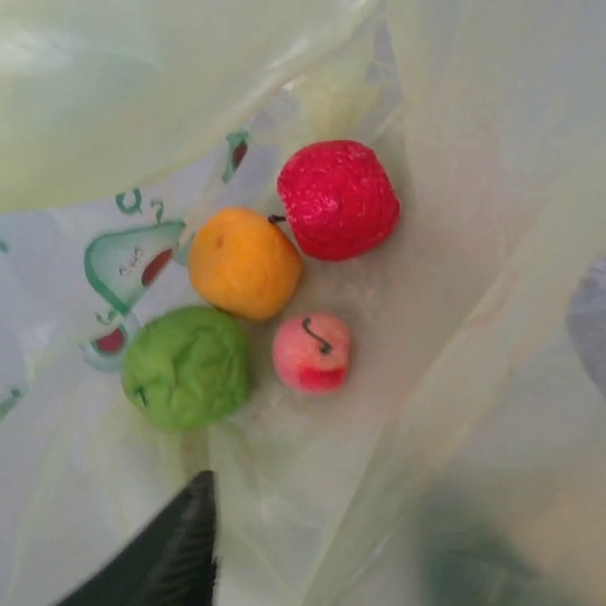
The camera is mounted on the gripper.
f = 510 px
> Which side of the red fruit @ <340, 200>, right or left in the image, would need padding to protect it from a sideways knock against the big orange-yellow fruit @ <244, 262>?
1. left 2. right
1
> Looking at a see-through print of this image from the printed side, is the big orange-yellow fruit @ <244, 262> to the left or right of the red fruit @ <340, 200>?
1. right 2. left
2
